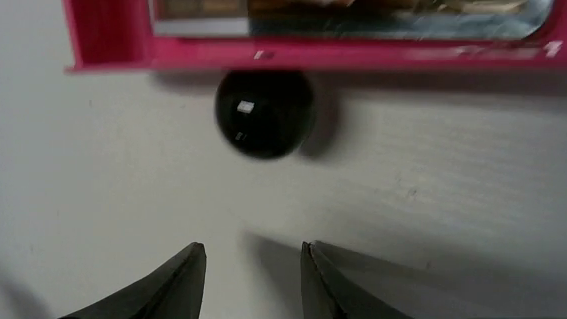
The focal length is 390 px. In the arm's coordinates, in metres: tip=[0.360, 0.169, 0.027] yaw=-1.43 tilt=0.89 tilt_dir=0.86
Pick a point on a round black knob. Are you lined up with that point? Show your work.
Round black knob: pixel (264, 113)
Spot straight below the gripper: (273, 244)
Error right in the picture ≈ 0.024 m (measured parallel to the ground, though from here the point appears left of the landing spot)
Error up in the picture ≈ 0.052 m
Picture right, in the arm's axes = (cos(yaw), sin(yaw)) = (cos(-1.43), sin(-1.43)) = (0.140, -0.990)
Picture up, in the arm's axes = (-sin(yaw), cos(yaw)) = (0.990, 0.140)
Move = error right × picture right + error up × picture up = 0.024 × (0.140, -0.990) + 0.052 × (0.990, 0.140) = (0.055, -0.016) m
Target = tip + move = (0.360, 0.169) + (0.055, -0.016) = (0.415, 0.153) m
Length of the move = √(0.055² + (-0.016)²) = 0.057 m
Lined up (within 0.02 m)? 0.057 ≥ 0.02, so no
